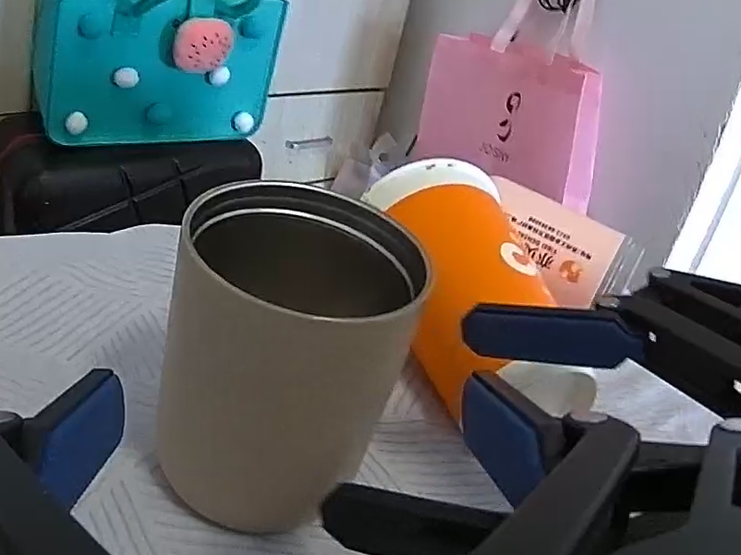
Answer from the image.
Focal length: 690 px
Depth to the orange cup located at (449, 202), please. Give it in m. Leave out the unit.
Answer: 0.322
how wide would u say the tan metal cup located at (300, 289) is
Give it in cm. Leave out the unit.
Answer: 6.8
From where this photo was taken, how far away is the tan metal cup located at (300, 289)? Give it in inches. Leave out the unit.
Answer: 9.2
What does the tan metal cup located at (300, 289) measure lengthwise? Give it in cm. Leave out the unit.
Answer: 11.8
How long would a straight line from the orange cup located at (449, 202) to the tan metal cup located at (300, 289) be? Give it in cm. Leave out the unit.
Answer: 12.0
